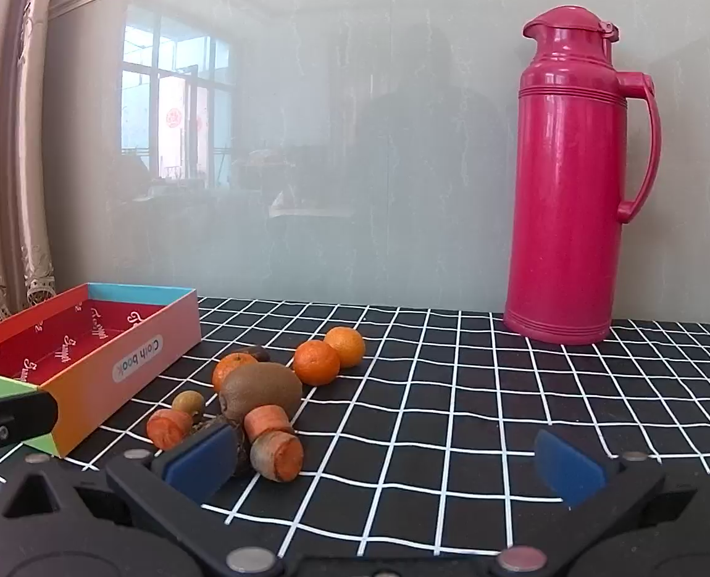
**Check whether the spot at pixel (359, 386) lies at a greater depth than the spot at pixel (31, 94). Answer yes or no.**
no

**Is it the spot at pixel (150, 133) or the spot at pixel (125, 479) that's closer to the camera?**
spot at pixel (125, 479)

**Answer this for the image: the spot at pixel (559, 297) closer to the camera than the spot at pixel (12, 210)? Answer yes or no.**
yes

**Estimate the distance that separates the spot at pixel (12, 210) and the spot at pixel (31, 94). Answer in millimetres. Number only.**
209

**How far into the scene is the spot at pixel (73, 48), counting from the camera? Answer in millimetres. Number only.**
651

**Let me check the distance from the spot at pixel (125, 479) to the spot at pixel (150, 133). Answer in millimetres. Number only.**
711

